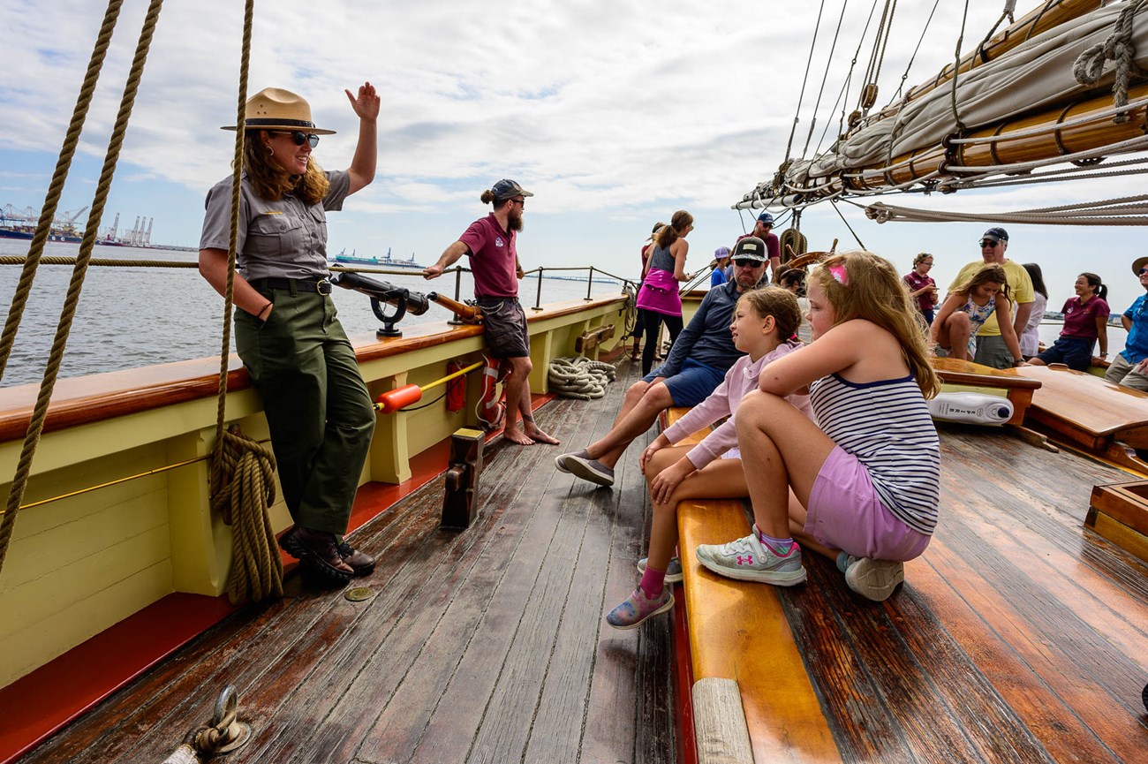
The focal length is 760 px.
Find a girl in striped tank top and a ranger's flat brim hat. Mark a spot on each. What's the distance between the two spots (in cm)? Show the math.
Girl in striped tank top: at (849, 445), depth ≈ 174.6 cm
Ranger's flat brim hat: at (279, 113), depth ≈ 204.8 cm
Difference across the image ≈ 166.4 cm
Depth difference = 204.8 - 174.6 = 30.2 cm
Straight-line distance = sqrt(difference across the image^2 + depth difference^2) = sqrt(166.4^2 + 30.2^2) = 169.1 cm
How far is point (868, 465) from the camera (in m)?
1.70
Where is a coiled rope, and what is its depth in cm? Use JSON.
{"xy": [248, 517], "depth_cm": 209.8}
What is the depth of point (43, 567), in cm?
182.3
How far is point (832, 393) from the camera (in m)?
1.78
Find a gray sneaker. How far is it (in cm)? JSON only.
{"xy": [752, 562], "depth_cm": 176.3}
